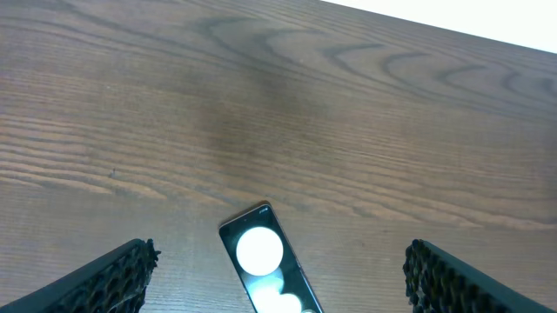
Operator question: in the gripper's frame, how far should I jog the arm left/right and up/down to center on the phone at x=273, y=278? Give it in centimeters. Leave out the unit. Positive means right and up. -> (-0.8, -20.5)
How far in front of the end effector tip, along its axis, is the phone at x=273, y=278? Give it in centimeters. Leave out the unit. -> 16.5
